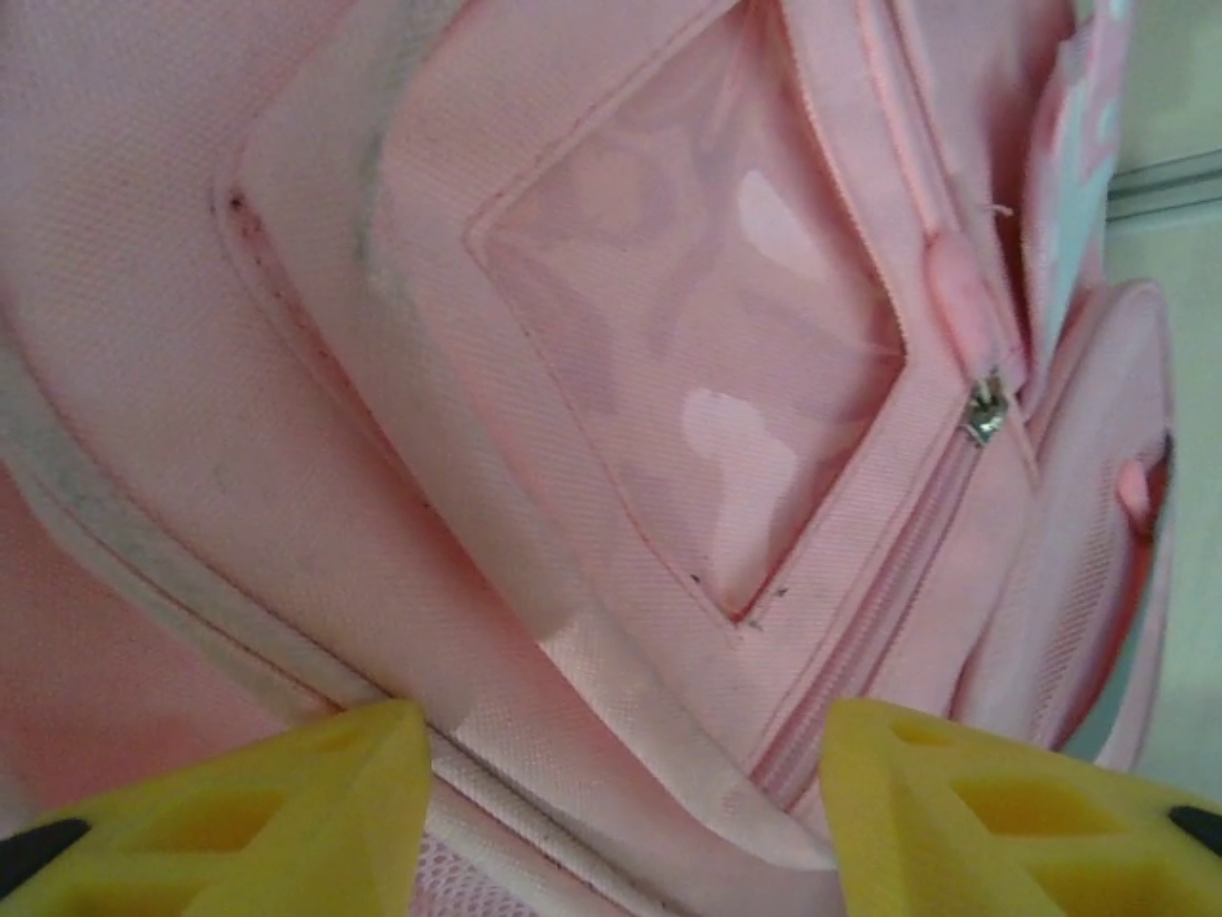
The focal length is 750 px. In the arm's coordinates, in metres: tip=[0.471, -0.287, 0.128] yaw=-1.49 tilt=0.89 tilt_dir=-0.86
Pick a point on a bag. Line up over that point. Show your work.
Bag: pixel (631, 344)
Spot straight below the gripper: (526, 703)
Gap right in the image ~ 0.019 m
Gap up in the image ~ 0.054 m
Image right, in the arm's axes = (cos(yaw), sin(yaw)) = (cos(-1.49), sin(-1.49)) = (0.081, -0.997)
Image up, in the arm's axes = (-sin(yaw), cos(yaw)) = (0.997, 0.081)
Move = gap right * image right + gap up * image up = 0.019 * (0.081, -0.997) + 0.054 * (0.997, 0.081) = (0.055, -0.015) m
Target = tip + move = (0.471, -0.287) + (0.055, -0.015) = (0.526, -0.302) m
Length of the move = sqrt(0.055**2 + (-0.015)**2) = 0.057 m
Lined up before the move (within 0.02 m)? 0.057 >= 0.02, so no
